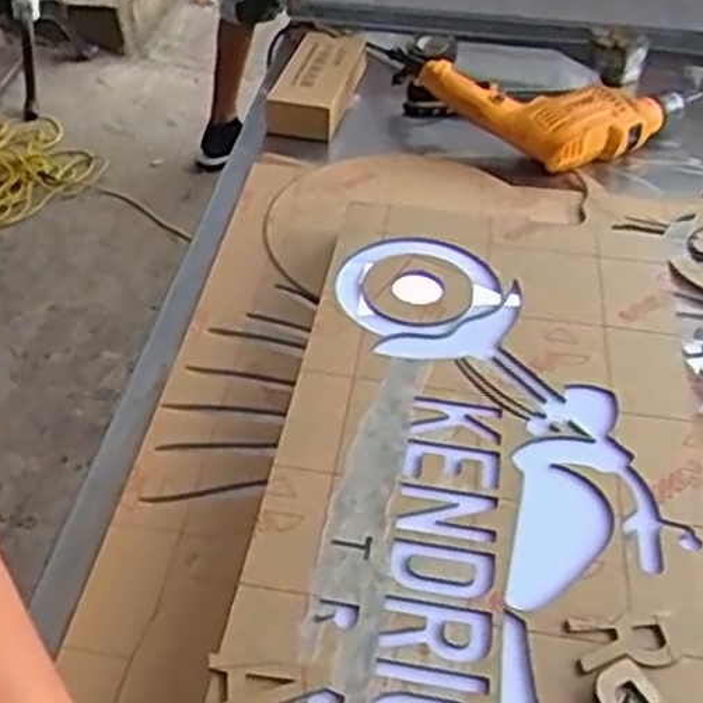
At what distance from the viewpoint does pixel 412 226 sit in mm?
914

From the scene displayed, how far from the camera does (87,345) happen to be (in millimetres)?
1913

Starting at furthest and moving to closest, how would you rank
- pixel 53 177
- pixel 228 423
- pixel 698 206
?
pixel 53 177 → pixel 698 206 → pixel 228 423

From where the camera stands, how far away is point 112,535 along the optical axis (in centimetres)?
67.9

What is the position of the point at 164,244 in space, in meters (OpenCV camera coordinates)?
(-0.429, -0.246, 2.129)

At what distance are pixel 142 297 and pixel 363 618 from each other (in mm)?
1486

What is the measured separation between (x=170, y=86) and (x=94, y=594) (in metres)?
2.335

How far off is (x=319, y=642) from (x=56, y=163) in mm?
2025

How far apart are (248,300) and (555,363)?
0.952ft

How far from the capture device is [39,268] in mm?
2071

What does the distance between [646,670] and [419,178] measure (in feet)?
1.941

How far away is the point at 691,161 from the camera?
1112 millimetres

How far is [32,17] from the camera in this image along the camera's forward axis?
2630 mm

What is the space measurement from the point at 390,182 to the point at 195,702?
592mm

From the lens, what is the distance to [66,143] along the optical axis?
242.9 cm

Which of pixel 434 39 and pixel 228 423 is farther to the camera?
pixel 434 39

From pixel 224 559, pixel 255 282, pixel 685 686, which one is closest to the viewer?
pixel 685 686

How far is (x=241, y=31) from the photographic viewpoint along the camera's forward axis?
2336 millimetres

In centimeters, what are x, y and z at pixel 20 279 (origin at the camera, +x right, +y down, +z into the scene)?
(-73.7, -16.0, 205.6)

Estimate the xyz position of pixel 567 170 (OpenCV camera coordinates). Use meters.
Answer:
(0.245, -0.206, 1.063)

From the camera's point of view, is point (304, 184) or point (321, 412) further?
point (304, 184)

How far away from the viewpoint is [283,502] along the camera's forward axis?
0.657 metres

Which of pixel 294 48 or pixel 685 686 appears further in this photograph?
pixel 294 48
